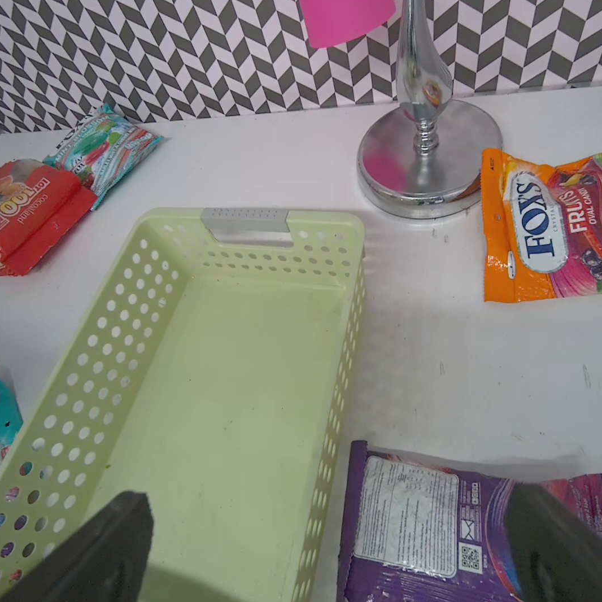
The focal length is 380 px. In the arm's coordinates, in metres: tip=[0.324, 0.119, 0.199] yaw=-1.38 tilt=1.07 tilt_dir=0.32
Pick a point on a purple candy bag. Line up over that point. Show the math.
Purple candy bag: pixel (425, 547)
Going straight down, the gripper lands at: (376, 538)
Gap right in the picture ≈ 0.029 m
Gap up in the picture ≈ -0.004 m
Picture right, in the arm's axes = (cos(yaw), sin(yaw)) = (cos(-1.38), sin(-1.38)) = (0.190, -0.982)
Picture up, in the arm's axes = (-sin(yaw), cos(yaw)) = (0.982, 0.190)
Move = gap right * picture right + gap up * picture up = 0.029 * (0.190, -0.982) + (-0.004) * (0.982, 0.190) = (0.002, -0.029) m
Goal = tip + move = (0.324, 0.119) + (0.002, -0.029) = (0.326, 0.090) m
Distance to move = sqrt(0.002^2 + (-0.029)^2) = 0.029 m
Lined up already (within 0.02 m)? 0.029 >= 0.02, so no
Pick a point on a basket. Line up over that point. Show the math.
Basket: pixel (192, 406)
Going straight down, the gripper lands at: (376, 538)
Gap right in the picture ≈ -0.148 m
Gap up in the picture ≈ 0.089 m
Picture right, in the arm's axes = (cos(yaw), sin(yaw)) = (cos(-1.38), sin(-1.38)) = (0.190, -0.982)
Picture up, in the arm's axes = (-sin(yaw), cos(yaw)) = (0.982, 0.190)
Move = gap right * picture right + gap up * picture up = -0.148 * (0.190, -0.982) + 0.089 * (0.982, 0.190) = (0.059, 0.162) m
Goal = tip + move = (0.324, 0.119) + (0.059, 0.162) = (0.383, 0.281) m
Distance to move = sqrt(0.059^2 + 0.162^2) = 0.172 m
Lined up already (within 0.02 m)? 0.172 >= 0.02, so no
